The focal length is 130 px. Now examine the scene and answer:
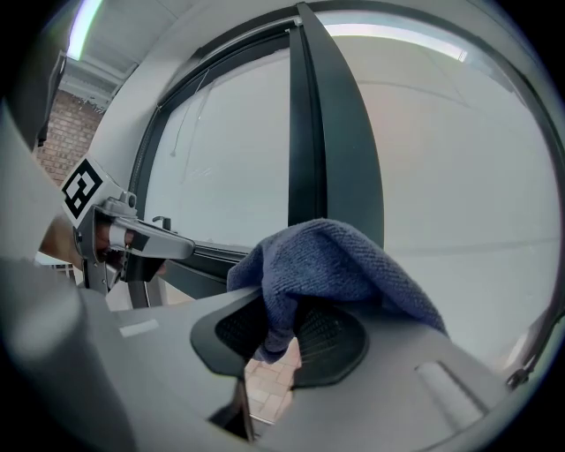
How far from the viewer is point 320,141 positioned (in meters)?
0.151

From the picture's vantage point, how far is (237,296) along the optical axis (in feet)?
0.249

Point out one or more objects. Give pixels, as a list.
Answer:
- dark blue cloth [341, 259]

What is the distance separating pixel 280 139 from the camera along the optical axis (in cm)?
27.0

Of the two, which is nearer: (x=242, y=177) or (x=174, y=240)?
(x=174, y=240)

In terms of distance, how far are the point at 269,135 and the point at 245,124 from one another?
0.100 m

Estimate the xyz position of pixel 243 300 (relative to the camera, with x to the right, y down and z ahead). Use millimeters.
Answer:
(-23, 46, 71)

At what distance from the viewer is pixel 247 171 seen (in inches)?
11.49

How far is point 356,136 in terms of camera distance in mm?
125

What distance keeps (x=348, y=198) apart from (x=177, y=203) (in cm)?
49.4

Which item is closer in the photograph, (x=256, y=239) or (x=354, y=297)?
(x=354, y=297)

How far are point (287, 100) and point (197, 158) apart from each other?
322 millimetres

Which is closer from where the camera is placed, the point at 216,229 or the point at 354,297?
the point at 354,297

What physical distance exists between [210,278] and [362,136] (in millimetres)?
314

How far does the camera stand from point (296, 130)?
0.167m

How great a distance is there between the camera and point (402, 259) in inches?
6.93

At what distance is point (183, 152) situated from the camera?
40.5 centimetres

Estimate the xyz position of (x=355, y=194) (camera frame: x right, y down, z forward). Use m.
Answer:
(0.080, -0.031, 0.134)
